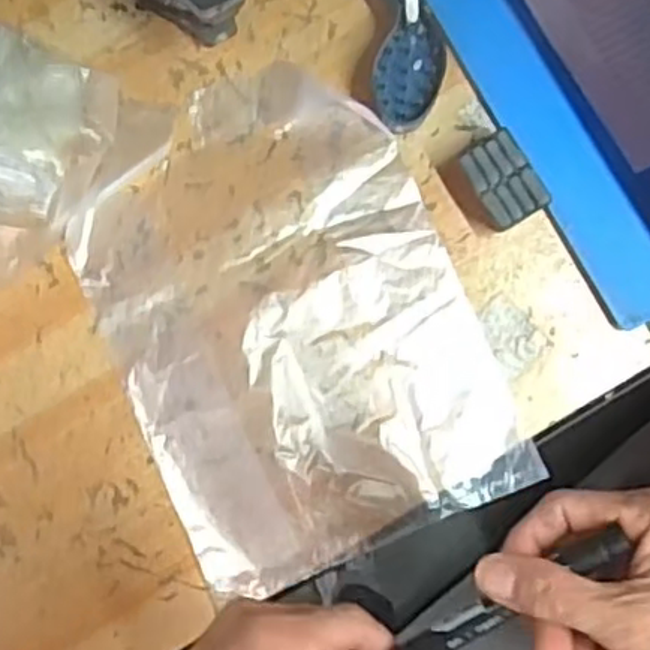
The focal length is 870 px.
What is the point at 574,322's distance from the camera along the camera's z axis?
2.090ft

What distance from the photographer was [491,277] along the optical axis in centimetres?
63.6

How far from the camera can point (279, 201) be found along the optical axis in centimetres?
63.4

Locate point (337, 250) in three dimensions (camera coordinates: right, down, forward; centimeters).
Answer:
(0.8, -5.5, 63.4)

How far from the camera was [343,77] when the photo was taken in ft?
2.09

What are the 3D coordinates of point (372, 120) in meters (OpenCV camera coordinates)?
(0.033, -0.150, 0.634)

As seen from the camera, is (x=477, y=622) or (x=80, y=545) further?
(x=80, y=545)

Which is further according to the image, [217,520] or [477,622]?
[217,520]

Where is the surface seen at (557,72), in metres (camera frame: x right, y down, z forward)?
(0.166, -0.183, 0.636)

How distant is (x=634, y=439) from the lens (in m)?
1.36

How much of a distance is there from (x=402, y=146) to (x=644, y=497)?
0.33 m

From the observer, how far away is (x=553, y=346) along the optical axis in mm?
638

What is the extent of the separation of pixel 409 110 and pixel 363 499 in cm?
27.8

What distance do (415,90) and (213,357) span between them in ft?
0.78

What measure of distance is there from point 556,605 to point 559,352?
301 millimetres

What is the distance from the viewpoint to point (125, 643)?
61.7 centimetres

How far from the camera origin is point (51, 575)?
0.62m

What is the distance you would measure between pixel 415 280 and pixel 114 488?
0.27 m

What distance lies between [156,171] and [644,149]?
1.142 ft

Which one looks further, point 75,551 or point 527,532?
point 75,551

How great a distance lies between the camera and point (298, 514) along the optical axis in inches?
24.49
